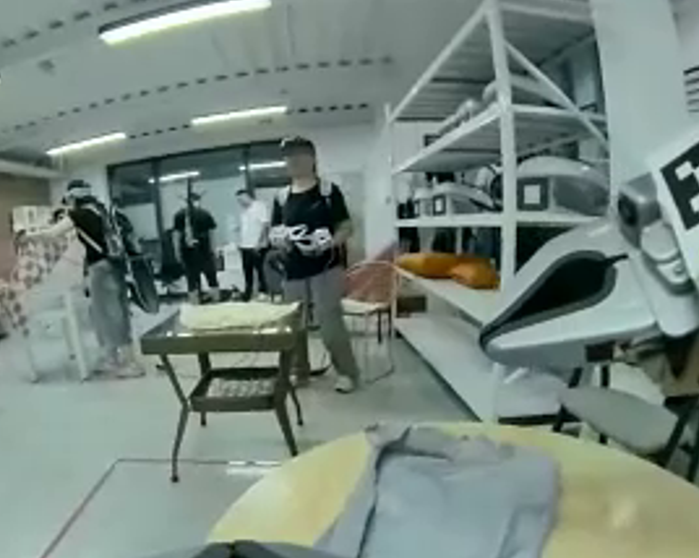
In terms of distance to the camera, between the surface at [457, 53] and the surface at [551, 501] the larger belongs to the surface at [457, 53].
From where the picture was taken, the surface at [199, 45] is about 3.36 m away.
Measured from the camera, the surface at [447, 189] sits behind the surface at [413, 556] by 2.41 m.
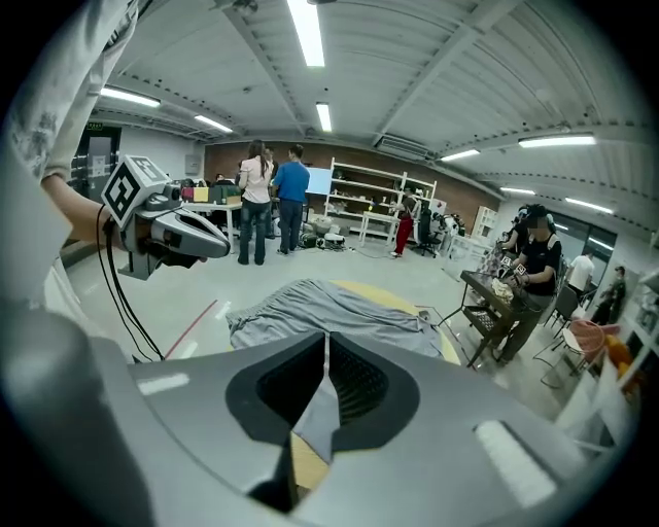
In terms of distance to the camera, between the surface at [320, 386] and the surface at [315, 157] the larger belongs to the surface at [315, 157].
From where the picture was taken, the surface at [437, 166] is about 3.71 m away.
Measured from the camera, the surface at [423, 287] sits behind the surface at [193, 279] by 0.68 m.
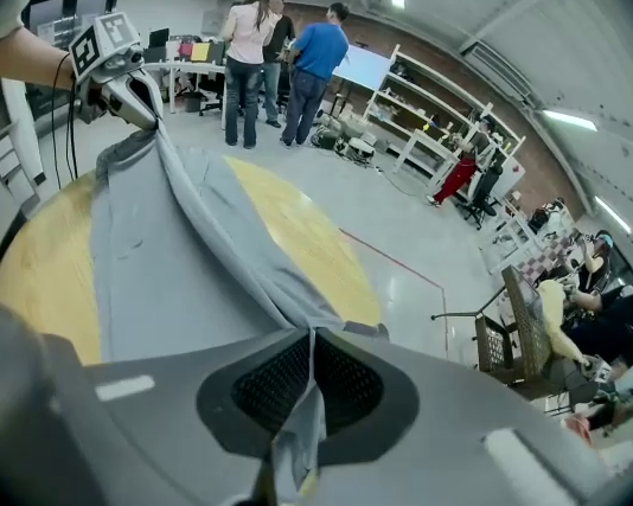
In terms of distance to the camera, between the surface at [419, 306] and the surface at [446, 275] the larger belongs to the surface at [446, 275].
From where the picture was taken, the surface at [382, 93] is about 2.51 m away.
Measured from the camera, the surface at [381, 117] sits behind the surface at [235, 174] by 2.58 m.
